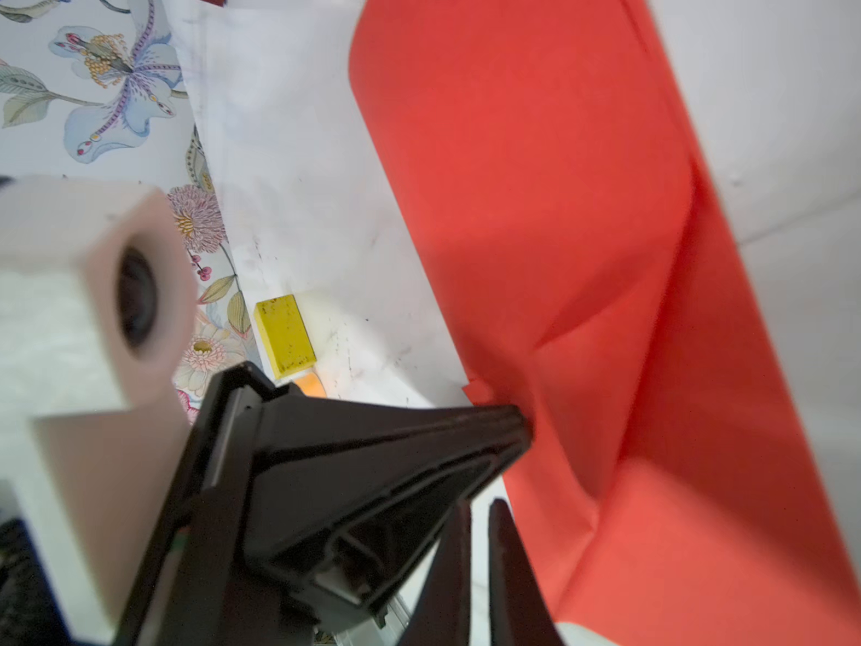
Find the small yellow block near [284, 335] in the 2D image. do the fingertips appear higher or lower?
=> The fingertips are lower in the 2D image.
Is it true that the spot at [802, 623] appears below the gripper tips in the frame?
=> Yes.
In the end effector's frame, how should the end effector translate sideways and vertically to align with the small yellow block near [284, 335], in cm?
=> The sideways and vertical offset from the gripper's axis to the small yellow block near [284, 335] is 15.6 cm to the left and 6.8 cm down.
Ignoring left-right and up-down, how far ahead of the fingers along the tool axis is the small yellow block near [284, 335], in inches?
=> Around 8.1 in forward.
